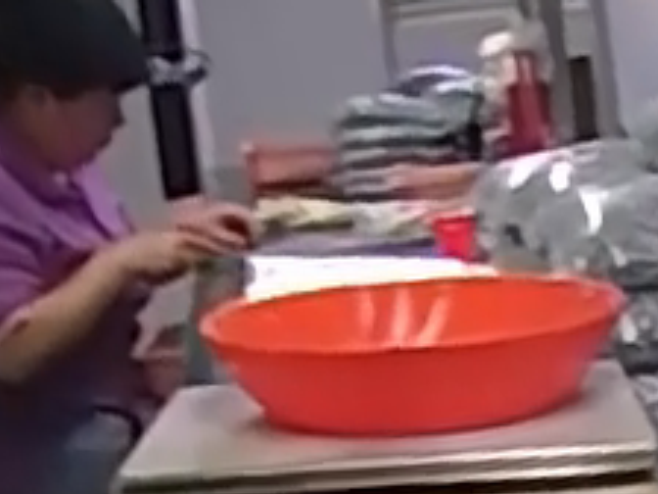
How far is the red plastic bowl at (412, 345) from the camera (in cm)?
93.0
